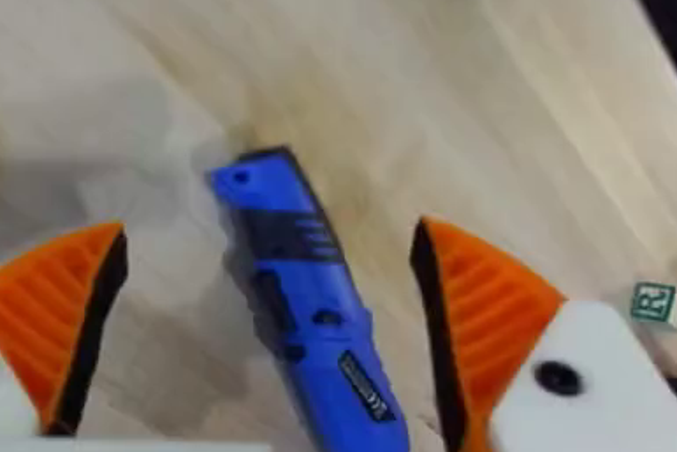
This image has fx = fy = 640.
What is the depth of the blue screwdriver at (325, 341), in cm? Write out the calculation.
Actual size ≈ 4.8 cm
Edge pixels: (283, 358), (371, 323)
Size in the image = sqrt((371 - 283)^2 + (358 - 323)^2) = 95 px
Depth = focal length * actual size / size in the image = 640 * 4.8 / 95 = 32.3 cm
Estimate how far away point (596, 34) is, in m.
0.482
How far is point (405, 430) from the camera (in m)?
0.343
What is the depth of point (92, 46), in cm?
29.5
